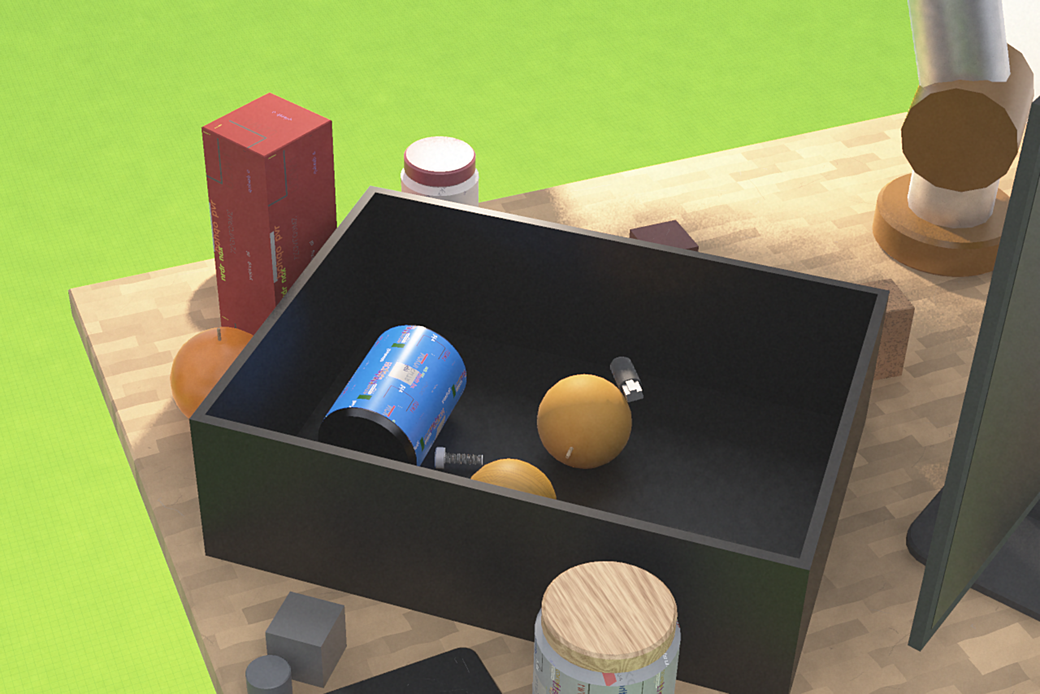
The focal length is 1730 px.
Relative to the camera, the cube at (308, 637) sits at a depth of 106.4 cm.
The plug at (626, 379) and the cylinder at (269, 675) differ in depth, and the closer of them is the cylinder.
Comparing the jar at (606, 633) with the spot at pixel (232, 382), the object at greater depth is the spot at pixel (232, 382).
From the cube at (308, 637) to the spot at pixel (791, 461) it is 39.4 cm.
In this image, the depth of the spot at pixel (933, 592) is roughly 94.6 cm.
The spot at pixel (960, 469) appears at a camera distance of 89.3 cm.
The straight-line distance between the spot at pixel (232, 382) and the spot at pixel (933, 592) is 47.0 cm.
